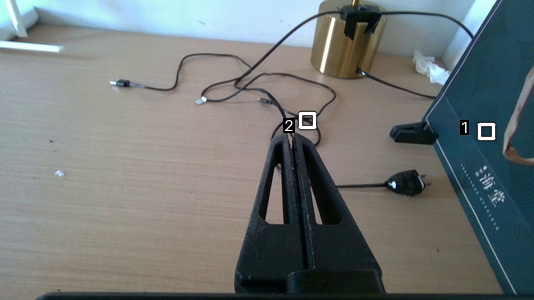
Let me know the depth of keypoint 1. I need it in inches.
12.3 inches
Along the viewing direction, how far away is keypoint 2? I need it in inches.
16.3 inches
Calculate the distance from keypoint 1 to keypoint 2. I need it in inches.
8.7 inches
